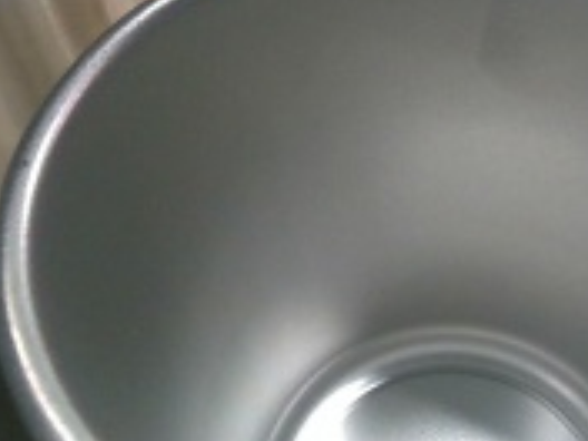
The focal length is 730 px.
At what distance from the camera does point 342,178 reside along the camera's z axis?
0.377 feet

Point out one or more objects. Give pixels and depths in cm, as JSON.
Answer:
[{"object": "cup", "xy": [526, 242], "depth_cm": 11.8}]

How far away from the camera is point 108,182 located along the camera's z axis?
8.5 centimetres

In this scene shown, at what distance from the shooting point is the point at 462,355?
13.2 centimetres

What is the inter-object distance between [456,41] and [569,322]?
5.2 centimetres

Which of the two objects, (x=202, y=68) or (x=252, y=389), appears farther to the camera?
(x=252, y=389)

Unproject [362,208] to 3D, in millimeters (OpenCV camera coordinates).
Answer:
(12, -2, 119)

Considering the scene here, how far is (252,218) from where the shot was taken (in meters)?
0.107

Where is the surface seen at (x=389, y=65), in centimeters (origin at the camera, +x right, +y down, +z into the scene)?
(1.4, -2.3, 10.5)

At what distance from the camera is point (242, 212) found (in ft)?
0.345

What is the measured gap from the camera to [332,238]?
0.393ft

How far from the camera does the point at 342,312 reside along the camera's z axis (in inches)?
5.01

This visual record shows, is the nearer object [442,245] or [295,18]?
[295,18]

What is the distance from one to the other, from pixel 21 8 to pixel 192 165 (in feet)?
0.437

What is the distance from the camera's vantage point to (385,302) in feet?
0.425

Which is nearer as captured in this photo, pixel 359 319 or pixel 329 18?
pixel 329 18

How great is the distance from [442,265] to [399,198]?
0.016 meters

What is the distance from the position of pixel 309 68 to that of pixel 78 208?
0.038 m
